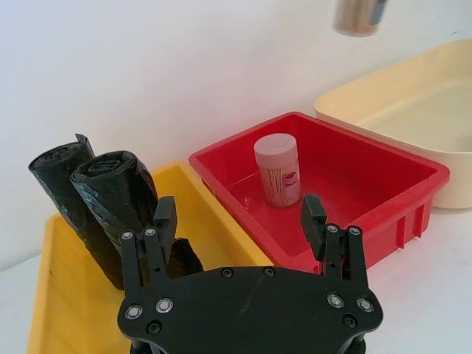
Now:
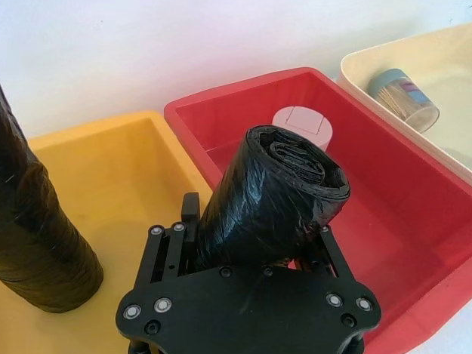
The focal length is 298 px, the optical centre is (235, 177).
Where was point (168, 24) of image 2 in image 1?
[177, 115]
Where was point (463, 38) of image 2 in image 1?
[429, 61]
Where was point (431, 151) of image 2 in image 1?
[373, 144]
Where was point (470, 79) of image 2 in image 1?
[457, 89]
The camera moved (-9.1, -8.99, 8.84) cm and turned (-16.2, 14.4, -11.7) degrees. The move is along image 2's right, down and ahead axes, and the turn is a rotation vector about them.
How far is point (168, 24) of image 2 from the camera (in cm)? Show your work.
In image 1: (177, 115)
Lens distortion: small
Corrected for the turn = (177, 115) rotated by (16.2, -14.4, 11.7) degrees = (108, -13)
Shift in x = 108 − 168 = -60 px
Pixels from centre = 108 − 235 = -127 px
Depth = (focal length × move right − pixels from centre × move ahead) / shift = (298 × (-9.1) − (-127) × 8.84) / (-60) = (-2711.8 − (-1122.68)) / (-60) = -1589.12 / (-60) = 26.5 cm
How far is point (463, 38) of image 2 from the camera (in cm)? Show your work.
In image 1: (429, 61)
Lens distortion: small
Corrected for the turn = (429, 61) rotated by (16.2, -14.4, 11.7) degrees = (380, 12)
Shift in x = 380 − 463 = -83 px
Pixels from centre = 380 − 235 = 145 px
Depth = (focal length × move right − pixels from centre × move ahead) / shift = (298 × (-9.1) − 145 × 8.84) / (-83) = (-2711.8 − 1281.8) / (-83) = -3993.6 / (-83) = 48.1 cm
